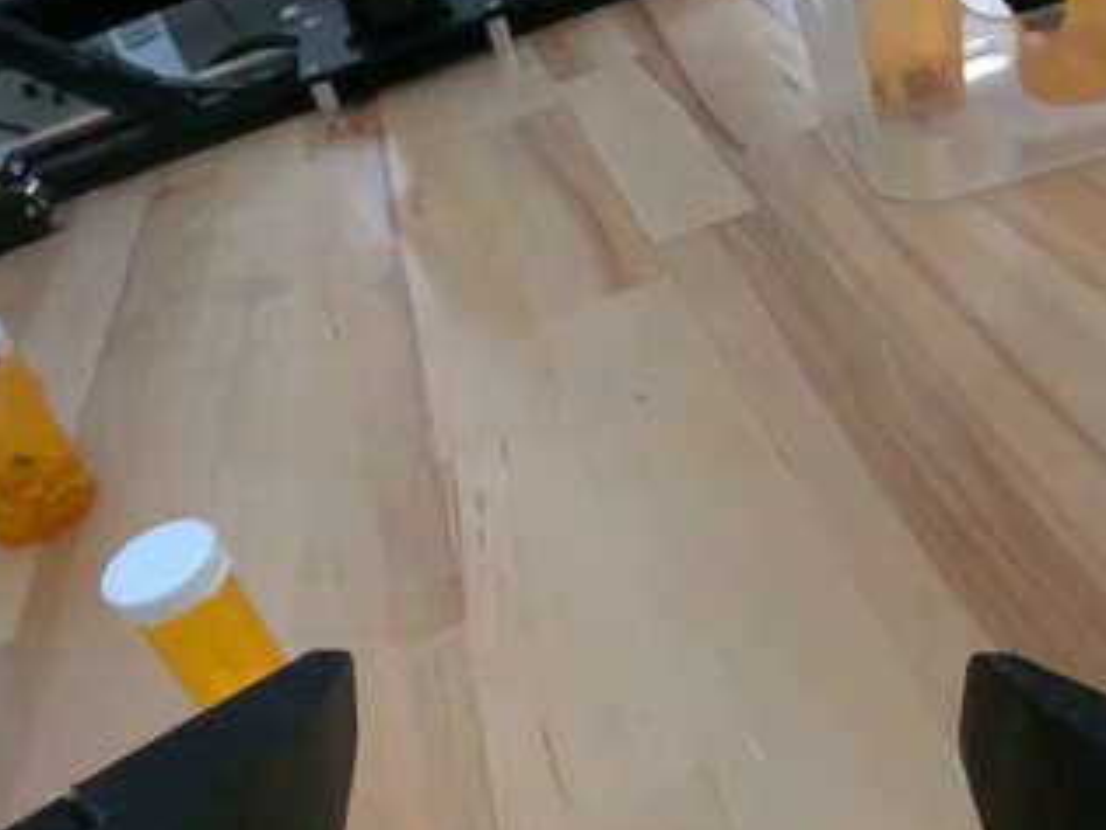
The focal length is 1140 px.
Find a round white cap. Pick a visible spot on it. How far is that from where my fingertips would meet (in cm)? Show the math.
Where the fingertips would meet: pixel (681, 693), depth ≈ 10.9 cm
Round white cap: pixel (166, 576), depth ≈ 23.8 cm
Forward = object depth − fingertip depth = 23.8 − 10.9 = 12.9 cm
Right of the fingertips ≈ -9.5 cm
Down from the fingertips ≈ -0.2 cm
Straight-line distance = √(forward² + right² + down²) = √(12.9² + (-9.5)² + (-0.2)²) = 16.0 cm
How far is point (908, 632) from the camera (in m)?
0.25
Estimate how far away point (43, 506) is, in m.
0.38
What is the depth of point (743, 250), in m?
0.40
